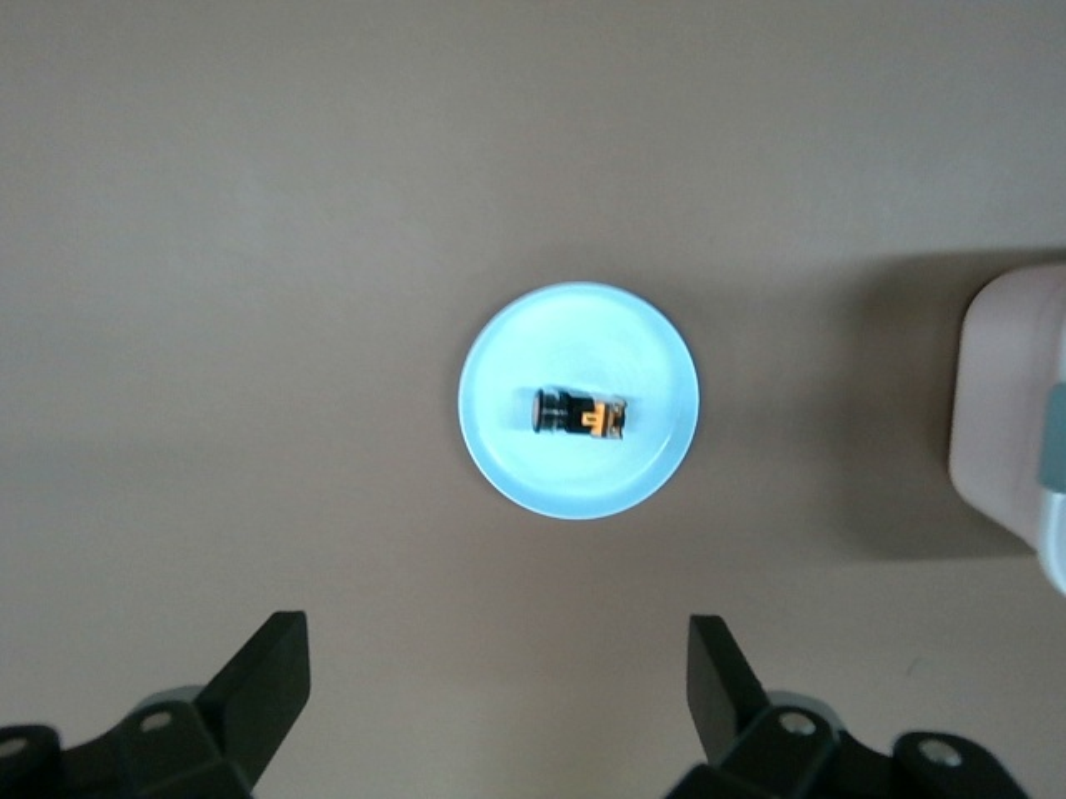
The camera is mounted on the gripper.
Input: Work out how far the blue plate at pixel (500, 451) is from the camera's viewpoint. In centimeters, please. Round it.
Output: 52 cm
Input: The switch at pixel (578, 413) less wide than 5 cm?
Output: yes
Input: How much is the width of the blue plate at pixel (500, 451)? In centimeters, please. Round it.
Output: 19 cm
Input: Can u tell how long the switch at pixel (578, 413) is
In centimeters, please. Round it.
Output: 7 cm
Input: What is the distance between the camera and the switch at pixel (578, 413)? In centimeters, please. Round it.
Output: 48 cm
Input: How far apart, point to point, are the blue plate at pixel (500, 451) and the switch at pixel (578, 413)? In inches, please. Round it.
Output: 3 in
